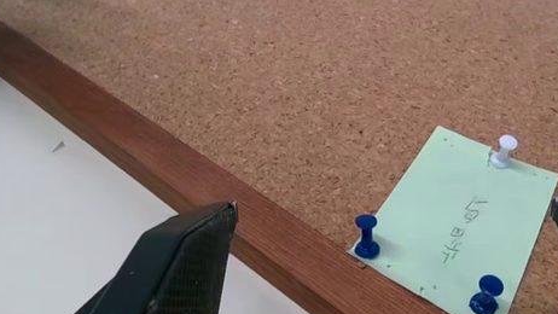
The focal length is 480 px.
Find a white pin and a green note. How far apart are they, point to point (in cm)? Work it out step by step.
White pin: at (504, 147), depth ≈ 17.3 cm
Green note: at (465, 228), depth ≈ 15.9 cm
Offset in the image plane ≈ 3.3 cm
Depth offset = 17.3 - 15.9 = 1.4 cm
Total distance = sqrt(offset in the image plane^2 + depth offset^2) = sqrt(3.3^2 + 1.4^2) = 3.6 cm
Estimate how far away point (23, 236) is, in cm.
16.3
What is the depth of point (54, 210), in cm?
17.1
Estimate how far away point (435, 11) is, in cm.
26.9
